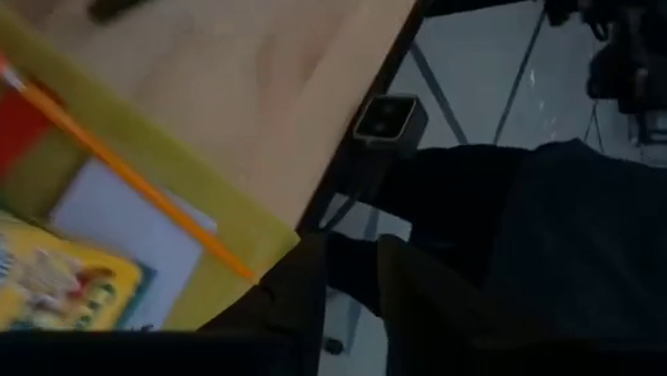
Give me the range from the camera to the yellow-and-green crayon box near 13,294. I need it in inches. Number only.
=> 5.8
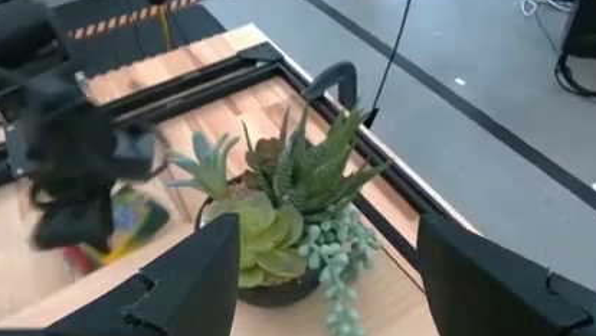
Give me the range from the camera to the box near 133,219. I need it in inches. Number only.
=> 23.0
